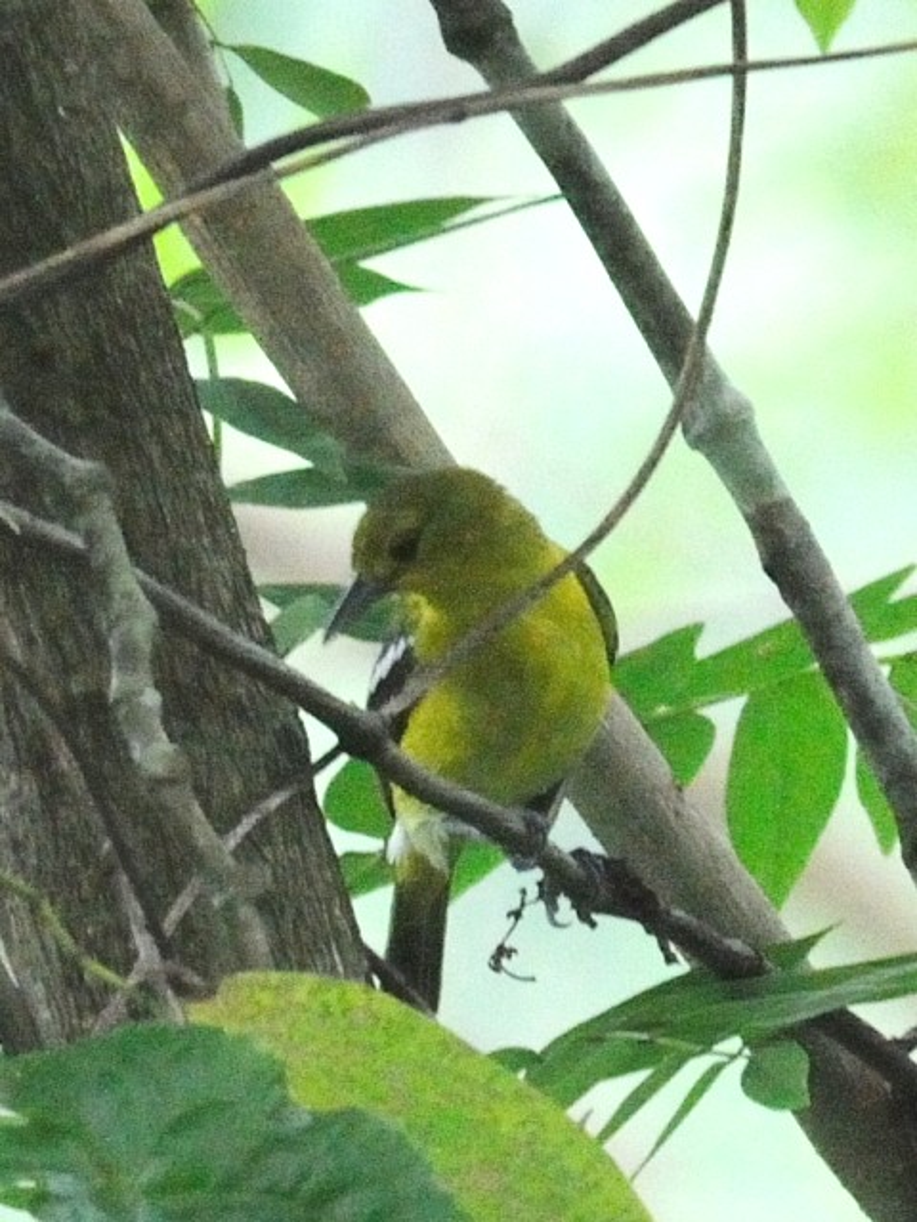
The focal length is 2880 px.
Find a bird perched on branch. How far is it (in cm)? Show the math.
Position in the image: (488, 690)
Edges: (434, 1007), (484, 476)
Span in the image = sqrt((484 - 434)^2 + (1007 - 476)^2) = 533 px
Physical span ≈ 13.2 cm
Distance = focal length * physical span / span in the image = 2880 * 13.2 / 533 = 71.3 cm
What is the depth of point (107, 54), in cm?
50.9
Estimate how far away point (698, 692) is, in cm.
56.2
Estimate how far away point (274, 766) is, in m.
0.479
